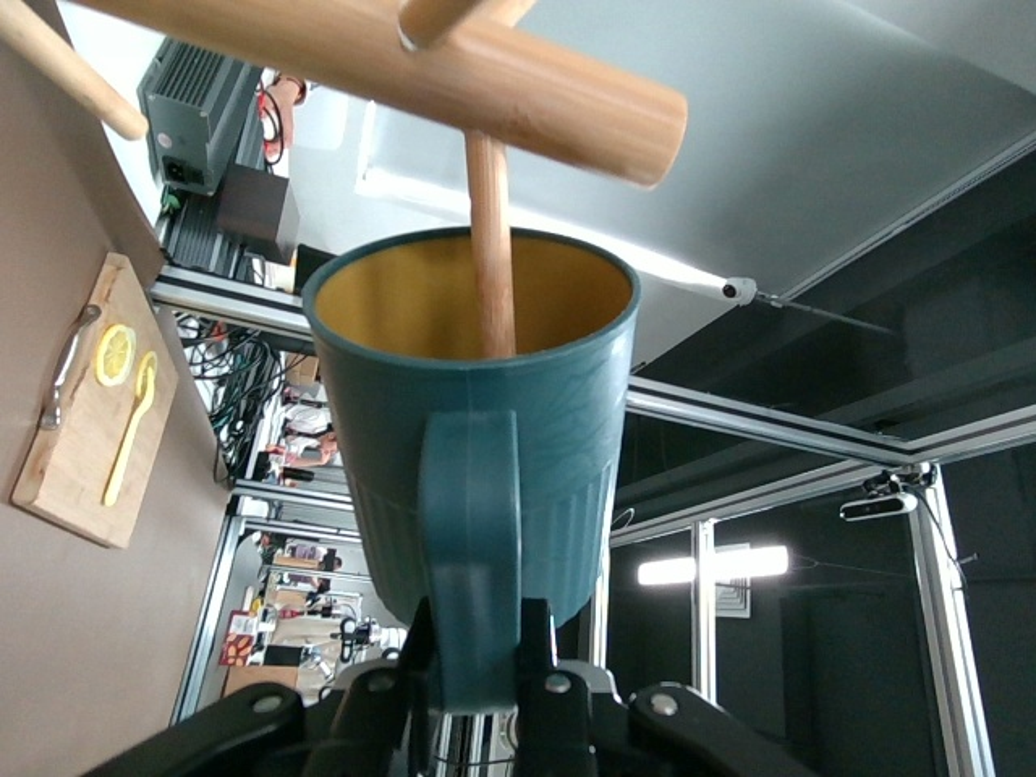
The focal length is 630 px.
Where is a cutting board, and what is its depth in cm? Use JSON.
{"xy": [70, 462], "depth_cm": 55.5}
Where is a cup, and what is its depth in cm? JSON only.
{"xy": [479, 460], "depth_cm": 11.6}
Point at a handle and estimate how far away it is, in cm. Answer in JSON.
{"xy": [52, 411], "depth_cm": 51.8}
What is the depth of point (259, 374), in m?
1.564
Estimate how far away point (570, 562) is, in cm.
15.8
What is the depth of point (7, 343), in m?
0.442
